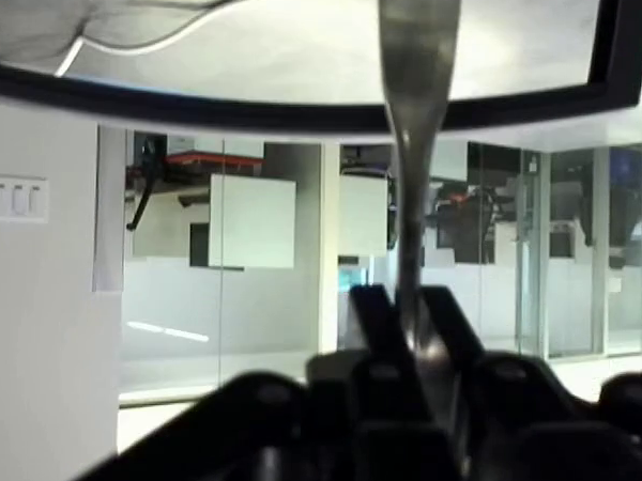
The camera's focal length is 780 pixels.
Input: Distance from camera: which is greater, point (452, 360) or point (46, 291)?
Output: Point (46, 291).
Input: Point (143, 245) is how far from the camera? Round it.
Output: About 5.1 m.
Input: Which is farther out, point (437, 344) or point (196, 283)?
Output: Point (196, 283).
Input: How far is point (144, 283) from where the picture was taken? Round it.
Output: About 4.7 m.
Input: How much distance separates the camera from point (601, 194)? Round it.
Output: About 5.3 m.
